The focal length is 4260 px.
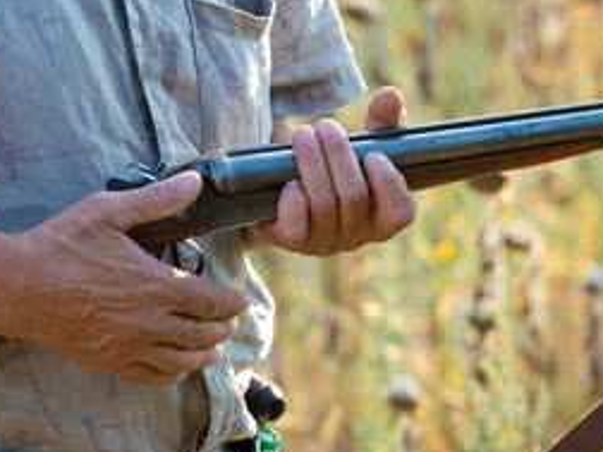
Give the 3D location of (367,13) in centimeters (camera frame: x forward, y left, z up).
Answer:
(853, -13, 43)

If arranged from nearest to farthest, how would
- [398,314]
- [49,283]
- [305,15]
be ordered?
[49,283], [305,15], [398,314]

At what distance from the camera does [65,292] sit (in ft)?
12.8

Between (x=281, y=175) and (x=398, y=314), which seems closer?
(x=281, y=175)

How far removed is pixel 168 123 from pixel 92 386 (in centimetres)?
28

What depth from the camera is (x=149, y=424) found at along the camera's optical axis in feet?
13.8

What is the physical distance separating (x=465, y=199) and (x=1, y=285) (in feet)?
13.3

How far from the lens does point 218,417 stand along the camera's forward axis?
434cm

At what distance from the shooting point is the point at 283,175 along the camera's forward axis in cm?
411

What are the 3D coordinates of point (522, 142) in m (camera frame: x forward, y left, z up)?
(4.30, -0.22, 0.08)

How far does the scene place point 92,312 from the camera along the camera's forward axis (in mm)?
3924

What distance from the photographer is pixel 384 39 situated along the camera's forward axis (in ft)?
30.4

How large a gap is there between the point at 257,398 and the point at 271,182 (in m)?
0.67

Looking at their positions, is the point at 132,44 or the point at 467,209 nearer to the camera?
the point at 132,44

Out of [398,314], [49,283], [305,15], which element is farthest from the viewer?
[398,314]

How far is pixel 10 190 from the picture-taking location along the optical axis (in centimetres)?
404

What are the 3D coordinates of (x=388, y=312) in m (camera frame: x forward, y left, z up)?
(7.40, -0.15, -0.15)

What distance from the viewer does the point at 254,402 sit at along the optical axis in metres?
4.73

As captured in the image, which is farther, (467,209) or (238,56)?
(467,209)

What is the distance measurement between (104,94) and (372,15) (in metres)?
4.55

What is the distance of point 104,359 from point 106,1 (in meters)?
0.38

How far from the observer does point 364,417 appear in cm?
814

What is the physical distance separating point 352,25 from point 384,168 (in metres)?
6.16
